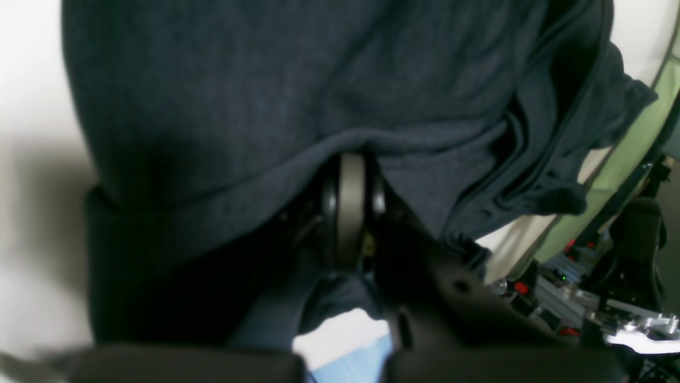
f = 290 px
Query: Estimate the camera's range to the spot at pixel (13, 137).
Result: approximately 7.5 centimetres
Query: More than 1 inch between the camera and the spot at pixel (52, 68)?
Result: yes
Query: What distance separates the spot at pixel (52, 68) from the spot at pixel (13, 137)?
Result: approximately 2.3 centimetres
